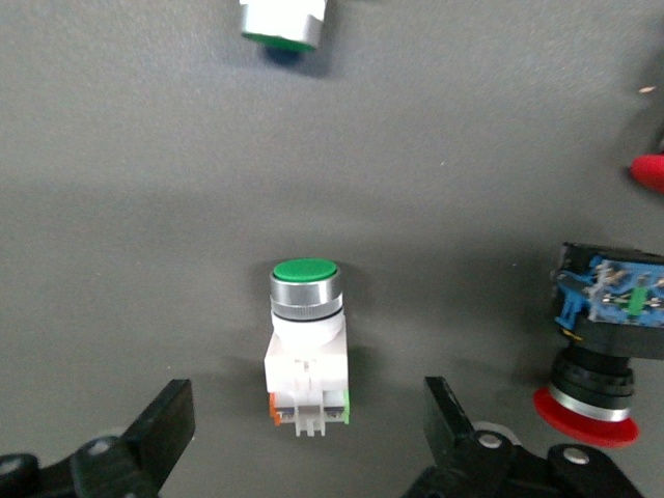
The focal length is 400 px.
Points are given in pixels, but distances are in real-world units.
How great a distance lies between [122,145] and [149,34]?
0.04m

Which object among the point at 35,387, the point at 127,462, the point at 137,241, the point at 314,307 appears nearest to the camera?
the point at 127,462

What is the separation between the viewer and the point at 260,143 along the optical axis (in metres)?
0.16

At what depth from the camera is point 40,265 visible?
171 millimetres

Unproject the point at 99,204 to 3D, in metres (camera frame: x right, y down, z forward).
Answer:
(-0.097, -0.020, 0.163)

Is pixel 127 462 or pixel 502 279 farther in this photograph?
pixel 502 279

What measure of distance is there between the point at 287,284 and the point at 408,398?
0.291 ft

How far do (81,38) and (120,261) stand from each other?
8.6 cm

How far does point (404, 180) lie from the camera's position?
0.16 m

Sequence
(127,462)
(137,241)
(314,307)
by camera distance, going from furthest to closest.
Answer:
(137,241) → (314,307) → (127,462)

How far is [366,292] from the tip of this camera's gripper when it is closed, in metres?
0.05

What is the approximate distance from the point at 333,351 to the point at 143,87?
0.12 m

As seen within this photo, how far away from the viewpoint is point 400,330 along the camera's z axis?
179 mm

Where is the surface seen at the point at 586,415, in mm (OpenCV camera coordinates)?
(99, 64, 157)

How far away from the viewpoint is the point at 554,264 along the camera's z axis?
17.0 cm

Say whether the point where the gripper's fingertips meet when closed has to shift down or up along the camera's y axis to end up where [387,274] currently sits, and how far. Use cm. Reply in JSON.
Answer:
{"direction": "up", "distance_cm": 5.3}

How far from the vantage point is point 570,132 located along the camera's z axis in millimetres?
155

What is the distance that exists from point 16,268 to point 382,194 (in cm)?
15.9

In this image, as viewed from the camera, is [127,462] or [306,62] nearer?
[127,462]

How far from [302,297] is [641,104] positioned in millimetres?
148

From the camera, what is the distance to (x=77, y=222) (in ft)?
0.54

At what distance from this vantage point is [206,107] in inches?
6.02

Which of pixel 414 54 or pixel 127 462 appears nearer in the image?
pixel 127 462

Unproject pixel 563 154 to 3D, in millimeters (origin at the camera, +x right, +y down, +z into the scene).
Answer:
(90, -39, 157)

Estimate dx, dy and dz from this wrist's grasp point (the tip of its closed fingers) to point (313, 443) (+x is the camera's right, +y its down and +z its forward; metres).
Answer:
(0.000, 0.031, 0.032)

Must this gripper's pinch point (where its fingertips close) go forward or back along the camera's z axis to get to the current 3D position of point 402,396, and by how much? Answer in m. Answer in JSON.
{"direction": "forward", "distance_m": 0.024}

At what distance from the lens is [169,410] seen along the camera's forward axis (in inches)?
5.14
